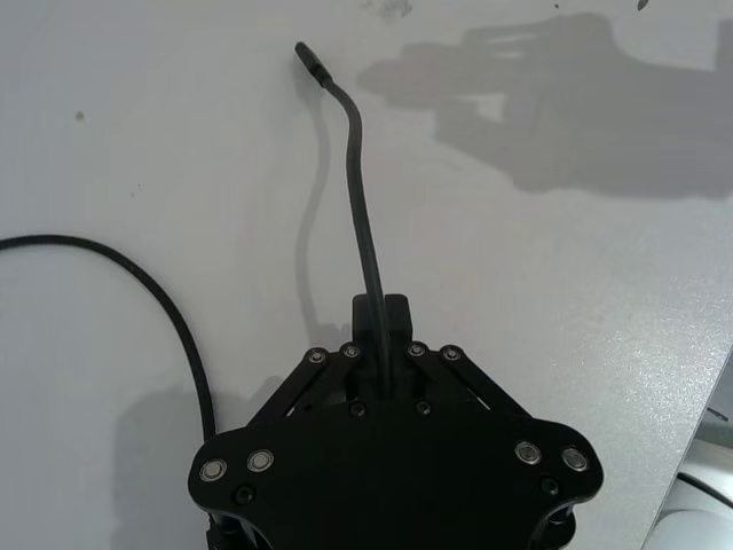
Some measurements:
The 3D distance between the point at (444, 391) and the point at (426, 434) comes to 1.1 in.
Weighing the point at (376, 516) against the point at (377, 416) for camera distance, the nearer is the point at (376, 516).
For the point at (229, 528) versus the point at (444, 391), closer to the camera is the point at (229, 528).
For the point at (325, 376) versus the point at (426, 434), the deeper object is the point at (325, 376).
